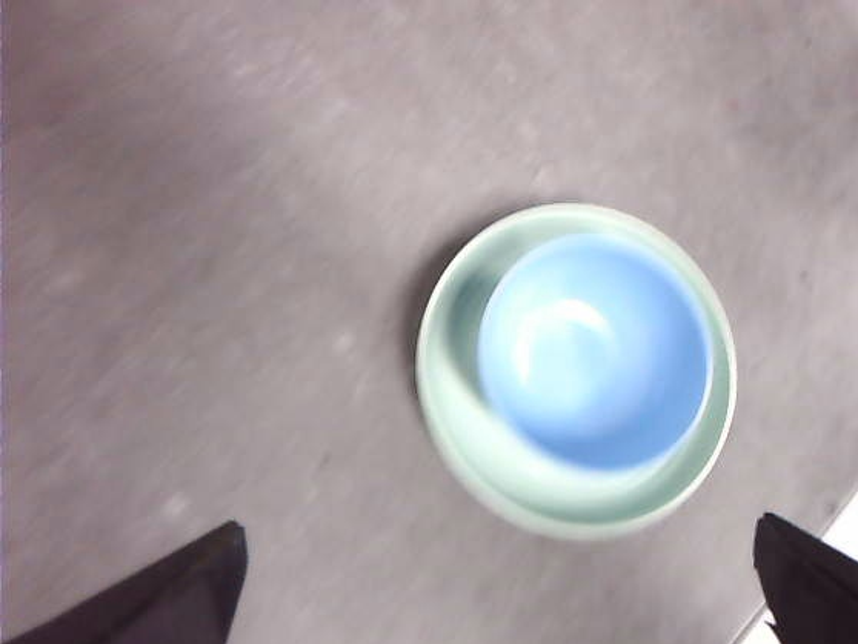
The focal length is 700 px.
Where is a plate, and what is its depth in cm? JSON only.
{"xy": [455, 323], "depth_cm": 41.8}
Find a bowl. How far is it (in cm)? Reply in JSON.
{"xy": [592, 351], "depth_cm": 44.2}
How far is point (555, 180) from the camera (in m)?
0.46
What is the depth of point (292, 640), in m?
0.38
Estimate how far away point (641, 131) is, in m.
0.48
